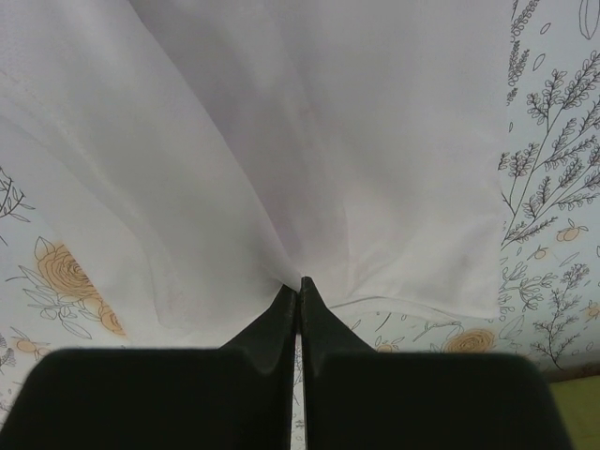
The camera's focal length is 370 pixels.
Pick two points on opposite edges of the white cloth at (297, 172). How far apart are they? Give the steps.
Actual size ≈ 23.3 cm
Edges: (9, 172), (495, 172)
Size in the image = 495 - 9 = 486 px
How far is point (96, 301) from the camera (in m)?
0.21
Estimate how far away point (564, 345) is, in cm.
28.6
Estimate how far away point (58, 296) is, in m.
0.21
